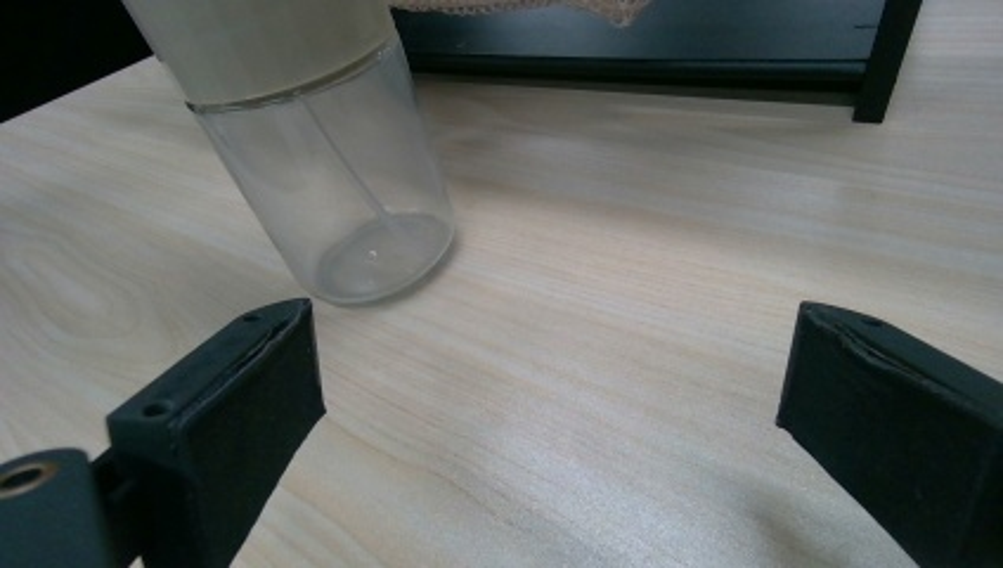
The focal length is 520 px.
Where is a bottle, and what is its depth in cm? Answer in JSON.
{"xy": [287, 67], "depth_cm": 12.4}
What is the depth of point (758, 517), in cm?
11.2
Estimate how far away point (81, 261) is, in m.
0.25
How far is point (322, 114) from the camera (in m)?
0.14
